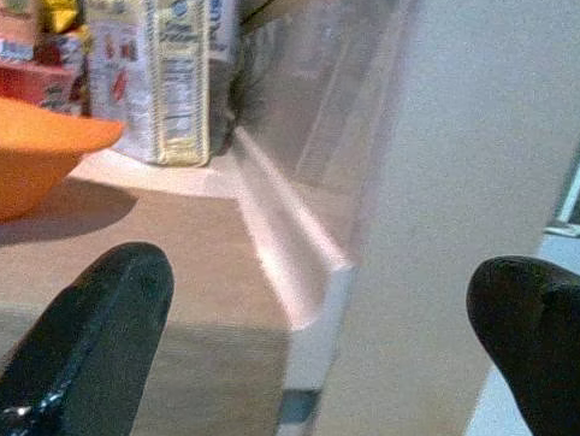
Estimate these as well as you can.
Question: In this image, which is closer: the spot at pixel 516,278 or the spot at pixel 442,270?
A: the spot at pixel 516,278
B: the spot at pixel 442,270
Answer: A

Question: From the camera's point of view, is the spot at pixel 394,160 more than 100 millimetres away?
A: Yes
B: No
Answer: A

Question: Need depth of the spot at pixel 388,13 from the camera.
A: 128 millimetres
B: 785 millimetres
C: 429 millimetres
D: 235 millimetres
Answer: D

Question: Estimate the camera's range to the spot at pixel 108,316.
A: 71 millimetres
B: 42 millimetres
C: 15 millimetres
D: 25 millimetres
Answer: A

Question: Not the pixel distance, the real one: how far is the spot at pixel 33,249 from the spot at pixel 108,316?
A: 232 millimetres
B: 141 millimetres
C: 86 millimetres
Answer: A

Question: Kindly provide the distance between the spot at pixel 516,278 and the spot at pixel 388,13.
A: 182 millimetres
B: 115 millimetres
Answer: A

